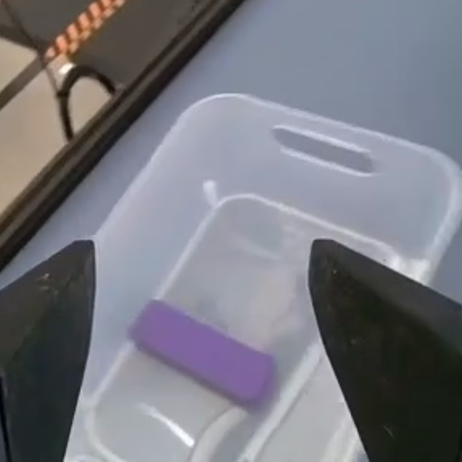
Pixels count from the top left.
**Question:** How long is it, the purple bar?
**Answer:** At full length, the purple bar measures close to 3.1 inches.

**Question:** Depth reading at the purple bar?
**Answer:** The image puts the purple bar at a depth of 10.6 inches.

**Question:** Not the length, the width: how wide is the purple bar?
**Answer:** The true width of the purple bar is 1.1 inches.

